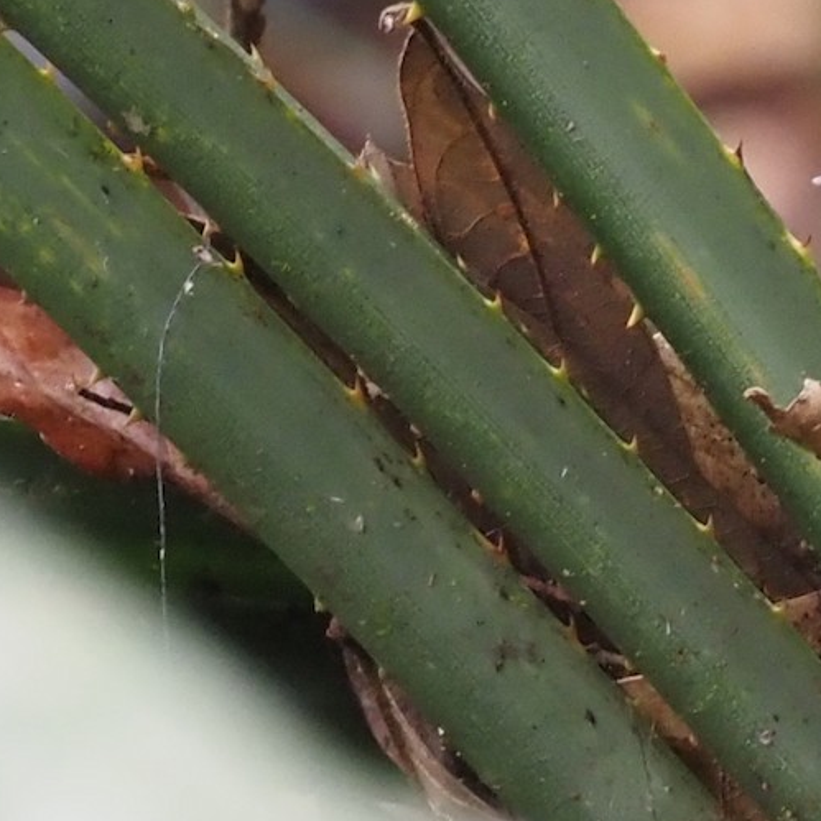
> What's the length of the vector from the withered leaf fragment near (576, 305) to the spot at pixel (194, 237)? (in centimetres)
6.6 centimeters
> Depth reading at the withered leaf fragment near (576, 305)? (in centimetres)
47.1 centimeters
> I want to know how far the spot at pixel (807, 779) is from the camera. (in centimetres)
42.7 centimeters
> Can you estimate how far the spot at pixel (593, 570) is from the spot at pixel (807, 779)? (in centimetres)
3.5 centimeters
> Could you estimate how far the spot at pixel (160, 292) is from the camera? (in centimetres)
41.3 centimeters
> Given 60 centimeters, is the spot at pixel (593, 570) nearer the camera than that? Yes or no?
yes
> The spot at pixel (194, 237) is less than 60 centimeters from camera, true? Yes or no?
yes
